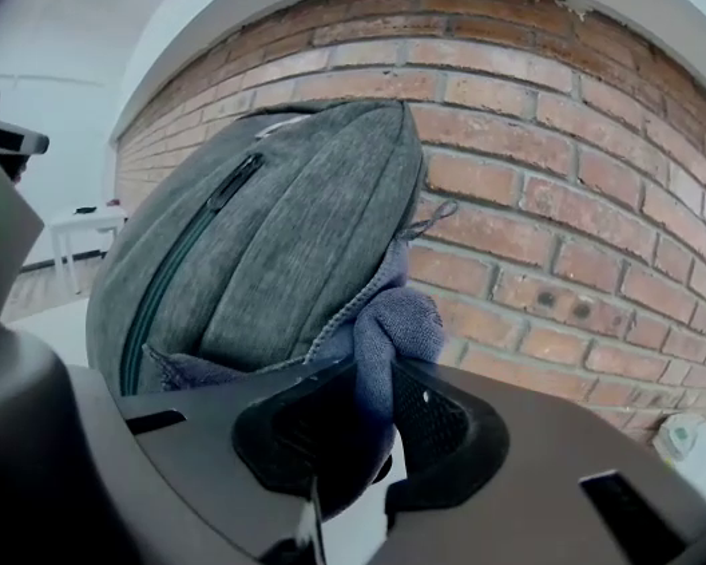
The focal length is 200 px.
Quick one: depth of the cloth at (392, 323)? approximately 10.2 cm
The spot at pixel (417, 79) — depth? approximately 17.8 cm
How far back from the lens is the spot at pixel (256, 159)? approximately 10.5 cm
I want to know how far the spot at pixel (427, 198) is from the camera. approximately 22.1 cm
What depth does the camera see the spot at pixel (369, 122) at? approximately 11.7 cm
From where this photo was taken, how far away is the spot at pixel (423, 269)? approximately 24.7 cm
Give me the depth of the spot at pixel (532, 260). approximately 18.3 cm
